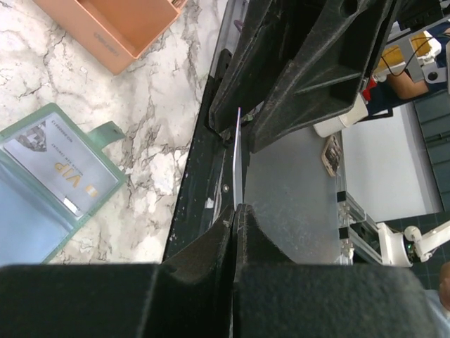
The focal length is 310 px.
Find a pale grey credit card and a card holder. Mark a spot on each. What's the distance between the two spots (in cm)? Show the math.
Pale grey credit card: at (46, 147), depth ≈ 27.9 cm
Card holder: at (34, 181), depth ≈ 26.6 cm
Difference in the image plane ≈ 3.1 cm
Depth difference = 27.9 − 26.6 = 1.3 cm
Distance = √(difference in the image plane² + depth difference²) = √(3.1² + 1.3²) = 3.4 cm
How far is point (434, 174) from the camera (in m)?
2.341
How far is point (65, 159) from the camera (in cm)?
29.0
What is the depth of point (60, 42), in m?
0.326
